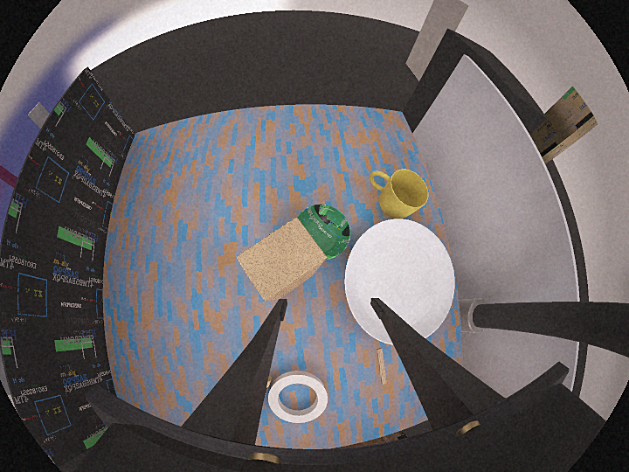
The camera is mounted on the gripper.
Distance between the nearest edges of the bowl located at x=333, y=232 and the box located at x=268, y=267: 0.7cm
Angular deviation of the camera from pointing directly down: 17 degrees
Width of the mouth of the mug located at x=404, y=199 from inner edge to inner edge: 8.8cm
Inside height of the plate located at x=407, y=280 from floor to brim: 3.0cm
